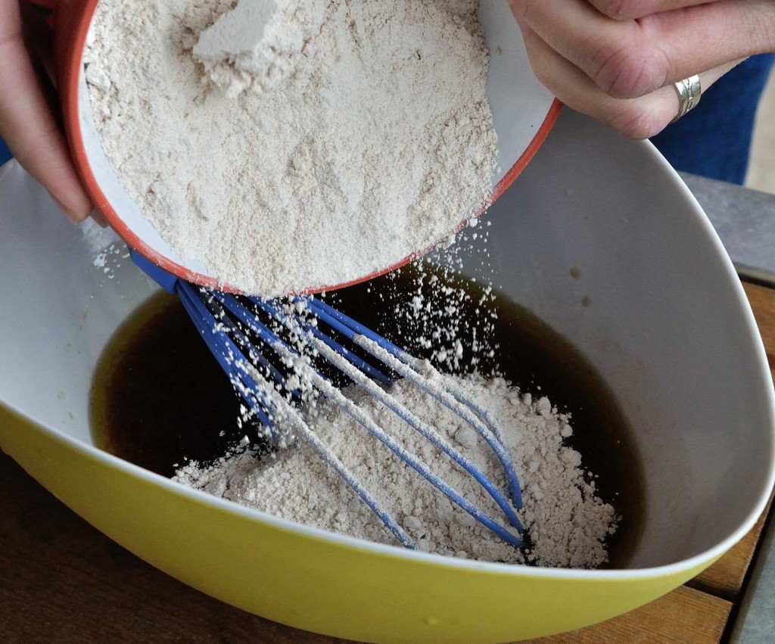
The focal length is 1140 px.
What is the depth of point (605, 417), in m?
0.484
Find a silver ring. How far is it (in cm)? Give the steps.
Location: (687, 94)
Edges: (673, 122), (695, 75)
Apparent size = sqrt((695 - 673)^2 + (122 - 75)^2) = 52 px
Physical size: about 1.9 cm
Distance from the camera = focal length * physical size / apparent size = 1140 * 1.9 / 52 = 41.7 cm
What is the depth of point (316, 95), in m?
0.427
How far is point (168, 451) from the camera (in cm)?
46.5
